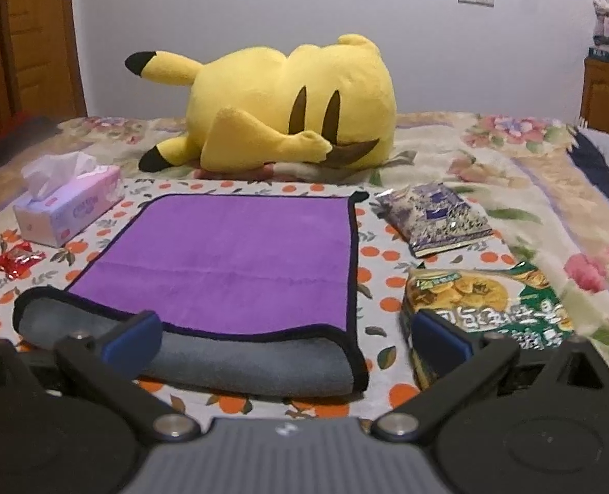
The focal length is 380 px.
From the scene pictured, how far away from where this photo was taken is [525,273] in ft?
1.028

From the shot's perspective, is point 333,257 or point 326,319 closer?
point 326,319

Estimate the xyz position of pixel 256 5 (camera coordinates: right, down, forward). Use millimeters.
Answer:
(-207, -1069, 1445)

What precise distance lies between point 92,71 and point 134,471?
2215 mm

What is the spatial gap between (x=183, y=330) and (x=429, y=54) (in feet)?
5.285

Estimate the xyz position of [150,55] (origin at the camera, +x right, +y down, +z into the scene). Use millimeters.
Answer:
(-296, -368, 629)

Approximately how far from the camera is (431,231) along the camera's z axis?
0.424 metres

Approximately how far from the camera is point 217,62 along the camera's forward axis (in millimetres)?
642

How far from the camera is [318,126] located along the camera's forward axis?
61.4cm

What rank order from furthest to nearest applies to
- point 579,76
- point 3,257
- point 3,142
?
point 579,76
point 3,142
point 3,257

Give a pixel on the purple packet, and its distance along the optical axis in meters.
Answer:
[433,218], 0.432 meters

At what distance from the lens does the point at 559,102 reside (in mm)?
1444

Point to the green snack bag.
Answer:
(493,293)

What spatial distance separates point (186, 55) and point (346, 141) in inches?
54.38

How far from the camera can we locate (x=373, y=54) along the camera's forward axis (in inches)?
24.21

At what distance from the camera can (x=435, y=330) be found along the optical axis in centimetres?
11.1

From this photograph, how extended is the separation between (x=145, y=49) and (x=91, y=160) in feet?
4.794

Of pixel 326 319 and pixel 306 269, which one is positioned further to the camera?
pixel 306 269

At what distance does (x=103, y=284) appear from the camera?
365mm
